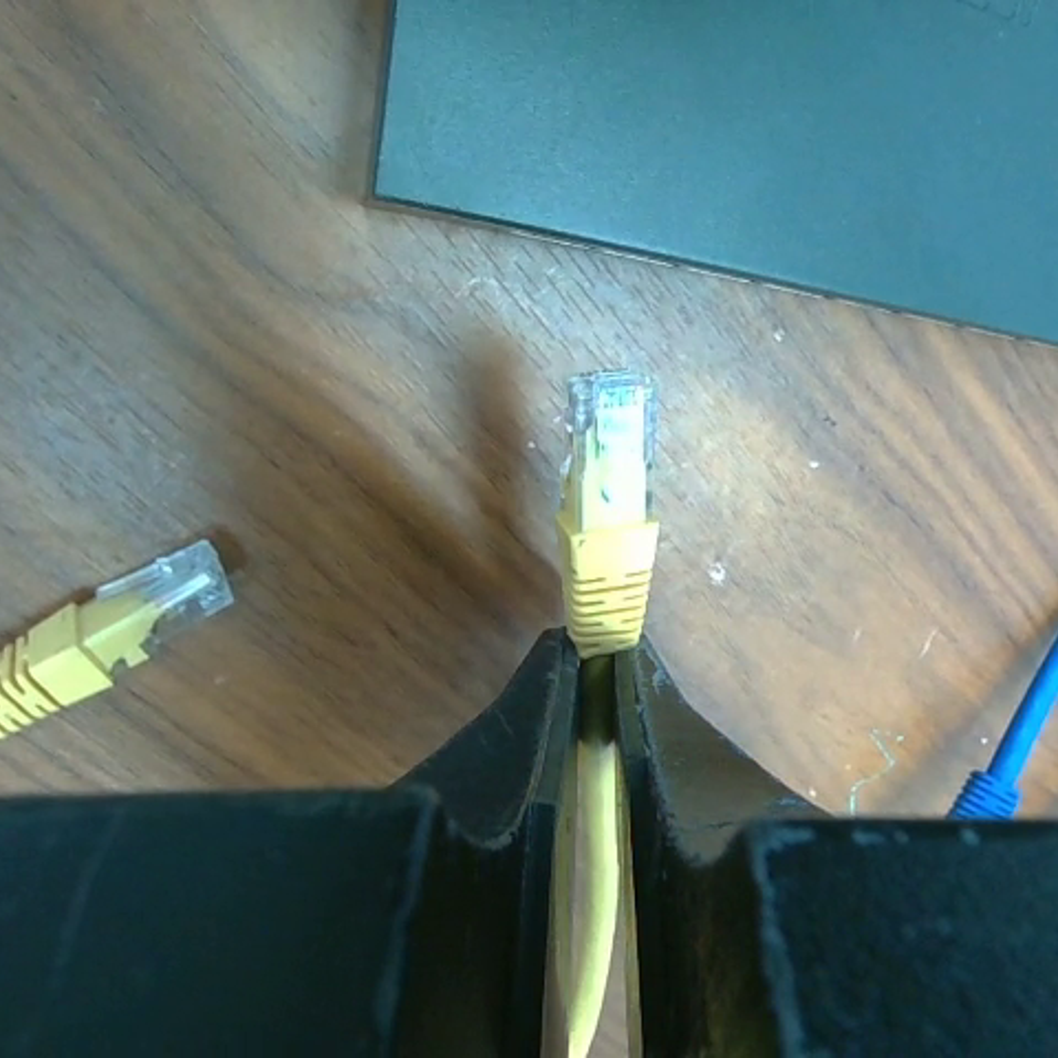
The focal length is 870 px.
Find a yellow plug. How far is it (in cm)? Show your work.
Pixel: (73, 651)
Opposite edges: (26, 633), (63, 705)
Size in pixels = √((63 - 26)² + (705 - 633)²) = 81 px
True size ≈ 1.3 cm
Depth = focal length · true size / size in pixels = 870 · 1.3 / 81 = 14.0 cm
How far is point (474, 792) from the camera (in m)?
0.079
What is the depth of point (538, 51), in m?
0.111
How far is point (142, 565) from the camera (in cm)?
14.0
